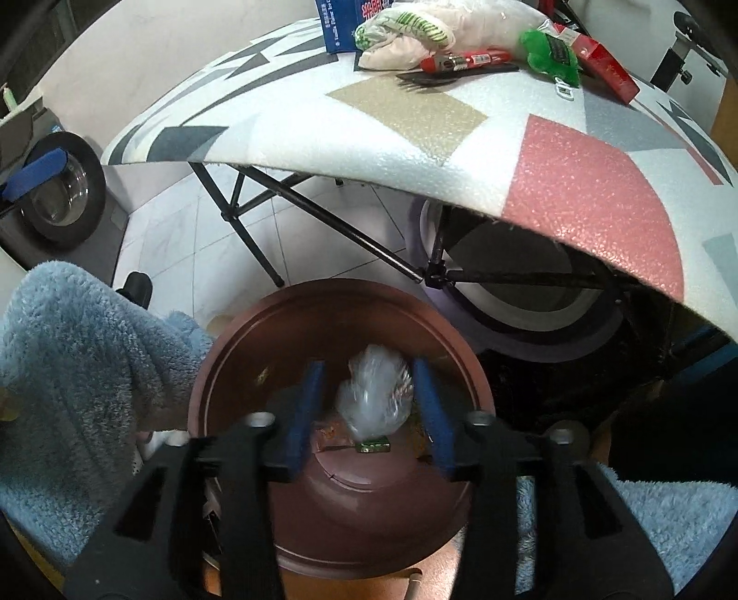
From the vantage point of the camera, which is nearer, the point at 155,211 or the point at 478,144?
the point at 478,144

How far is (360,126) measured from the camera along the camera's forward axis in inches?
4.13

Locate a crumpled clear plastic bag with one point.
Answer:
(374, 402)

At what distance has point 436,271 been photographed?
33.7 centimetres

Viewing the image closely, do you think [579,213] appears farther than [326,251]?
No

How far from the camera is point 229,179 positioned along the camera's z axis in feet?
3.020

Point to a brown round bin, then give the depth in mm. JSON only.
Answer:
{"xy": [240, 333], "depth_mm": 245}

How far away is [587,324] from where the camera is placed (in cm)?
33.4

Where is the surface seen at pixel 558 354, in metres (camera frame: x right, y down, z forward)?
(0.271, 0.084, 0.334)

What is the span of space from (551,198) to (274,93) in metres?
0.173

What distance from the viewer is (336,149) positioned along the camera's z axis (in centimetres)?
10.5

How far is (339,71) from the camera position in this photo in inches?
5.82

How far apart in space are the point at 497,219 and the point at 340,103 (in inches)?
3.78

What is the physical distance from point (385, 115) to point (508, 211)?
0.068 meters

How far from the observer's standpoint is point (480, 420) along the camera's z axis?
7.7 centimetres

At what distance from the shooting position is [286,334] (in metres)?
0.285

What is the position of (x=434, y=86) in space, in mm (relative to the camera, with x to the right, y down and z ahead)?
(34, -110, 117)

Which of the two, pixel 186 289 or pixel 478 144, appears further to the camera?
pixel 186 289

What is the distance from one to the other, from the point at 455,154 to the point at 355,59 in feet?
0.496
